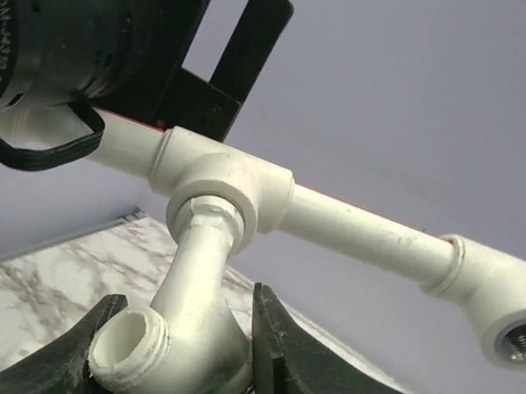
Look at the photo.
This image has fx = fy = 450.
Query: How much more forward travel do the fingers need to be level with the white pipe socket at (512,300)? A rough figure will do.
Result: About 0.02 metres
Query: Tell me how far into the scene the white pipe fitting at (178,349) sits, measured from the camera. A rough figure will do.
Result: About 0.11 metres
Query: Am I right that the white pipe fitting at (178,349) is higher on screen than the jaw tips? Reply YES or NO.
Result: NO
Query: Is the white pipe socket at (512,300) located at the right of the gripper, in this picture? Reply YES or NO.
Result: YES
